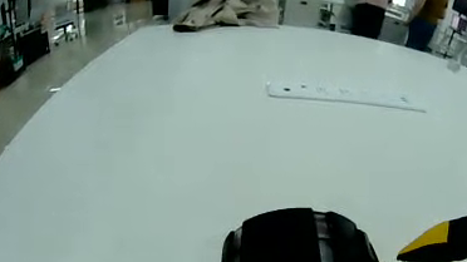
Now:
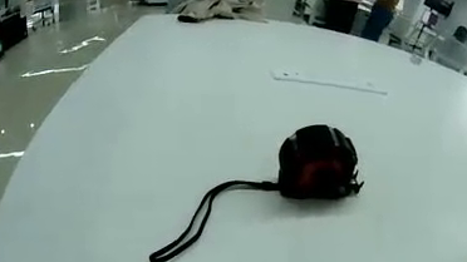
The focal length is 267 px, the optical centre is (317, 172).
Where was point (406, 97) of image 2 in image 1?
[450, 114]
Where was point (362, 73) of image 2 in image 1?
[392, 84]
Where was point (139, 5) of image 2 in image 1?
[163, 19]
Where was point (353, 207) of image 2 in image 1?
out of view
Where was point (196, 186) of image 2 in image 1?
out of view
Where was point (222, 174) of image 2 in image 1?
out of view
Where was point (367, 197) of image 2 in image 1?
out of view
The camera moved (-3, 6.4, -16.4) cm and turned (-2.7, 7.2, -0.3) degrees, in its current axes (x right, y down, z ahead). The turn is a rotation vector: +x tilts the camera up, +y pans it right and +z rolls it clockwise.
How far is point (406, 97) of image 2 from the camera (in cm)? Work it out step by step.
Same point in image 1: (450, 114)
Lens distortion: too large to triangulate
Estimated depth ≈ 69.8 cm
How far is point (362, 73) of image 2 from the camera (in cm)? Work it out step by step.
Same point in image 1: (392, 84)
Lens distortion: too large to triangulate
Estimated depth ≈ 73.1 cm
